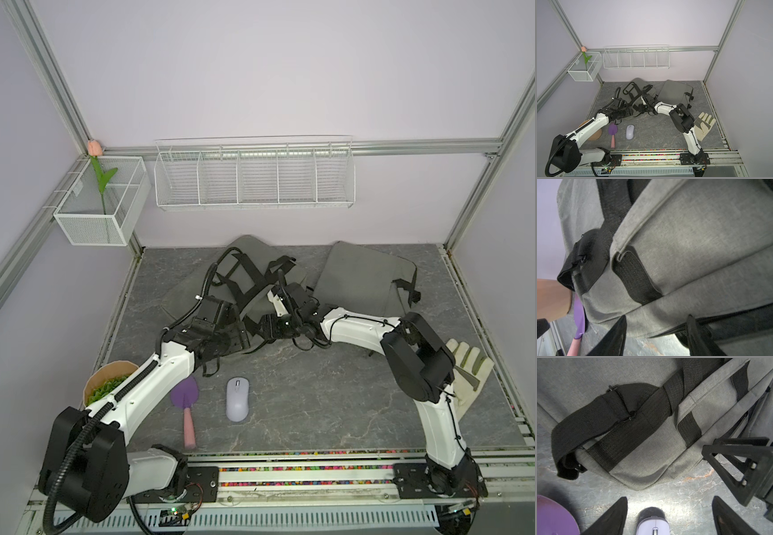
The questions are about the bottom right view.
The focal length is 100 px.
### In the gripper frame, how far must I translate up or down so I'm aligned with the mouse at pixel (653, 525)?
Target offset 10.2 cm down.

### My fingers vs the mouse at pixel (653, 525): how far apart, left to right?
Roughly 2.2 cm to the left.

### Tell me how much farther the gripper must advance to line up with the mouse at pixel (653, 525).
The mouse at pixel (653, 525) is 3.3 cm ahead.

